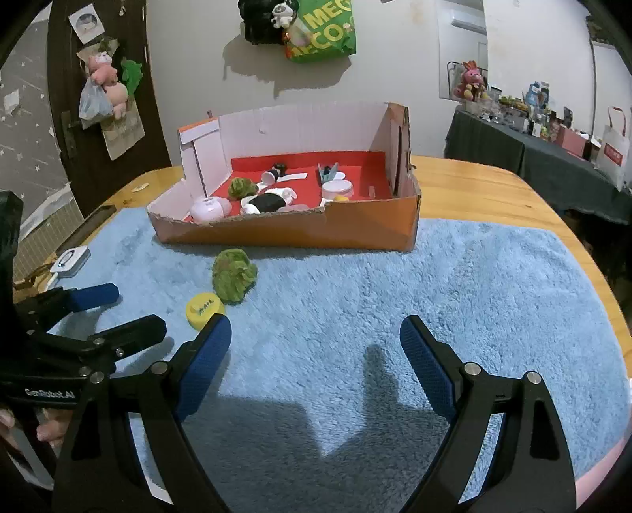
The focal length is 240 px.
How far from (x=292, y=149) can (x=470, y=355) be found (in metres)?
0.354

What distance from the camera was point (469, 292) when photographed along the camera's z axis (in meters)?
0.160

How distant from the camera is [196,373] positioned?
72mm

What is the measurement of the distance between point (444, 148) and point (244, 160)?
1.202 meters

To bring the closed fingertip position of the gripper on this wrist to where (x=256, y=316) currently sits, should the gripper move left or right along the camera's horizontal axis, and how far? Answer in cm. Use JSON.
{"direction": "left", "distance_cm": 4.2}

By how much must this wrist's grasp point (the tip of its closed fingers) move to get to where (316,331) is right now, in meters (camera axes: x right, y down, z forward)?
(0.001, 0.015, 0.024)

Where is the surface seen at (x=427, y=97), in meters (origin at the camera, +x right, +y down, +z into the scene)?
(0.588, -0.794, 0.972)

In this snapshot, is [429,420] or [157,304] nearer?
[429,420]

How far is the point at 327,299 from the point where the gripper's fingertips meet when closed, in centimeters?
4.4

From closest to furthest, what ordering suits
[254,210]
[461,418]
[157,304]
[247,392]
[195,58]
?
[461,418] → [247,392] → [157,304] → [254,210] → [195,58]

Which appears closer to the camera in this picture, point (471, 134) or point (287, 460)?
point (287, 460)

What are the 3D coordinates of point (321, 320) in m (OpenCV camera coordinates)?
(0.005, 0.046, 0.159)

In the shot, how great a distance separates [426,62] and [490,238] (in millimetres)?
1198

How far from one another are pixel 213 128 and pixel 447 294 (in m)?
0.384

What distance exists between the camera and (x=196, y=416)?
0.107m

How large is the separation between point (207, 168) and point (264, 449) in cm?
35.7

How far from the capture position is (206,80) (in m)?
1.074

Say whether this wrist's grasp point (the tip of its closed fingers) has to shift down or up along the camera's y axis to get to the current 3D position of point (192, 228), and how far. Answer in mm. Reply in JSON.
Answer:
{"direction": "up", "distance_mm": 57}

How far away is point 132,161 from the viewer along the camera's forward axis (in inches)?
43.34

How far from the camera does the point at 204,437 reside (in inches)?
3.81

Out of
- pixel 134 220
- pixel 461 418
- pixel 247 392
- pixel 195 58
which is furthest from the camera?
pixel 195 58

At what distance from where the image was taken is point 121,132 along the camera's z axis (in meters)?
0.938

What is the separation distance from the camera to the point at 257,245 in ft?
0.724

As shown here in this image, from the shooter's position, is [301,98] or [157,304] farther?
[301,98]

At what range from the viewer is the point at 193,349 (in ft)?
0.258

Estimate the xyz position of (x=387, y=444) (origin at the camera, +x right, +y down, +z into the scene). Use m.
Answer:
(0.037, 0.098, 0.091)

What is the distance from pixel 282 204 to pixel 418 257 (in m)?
0.151
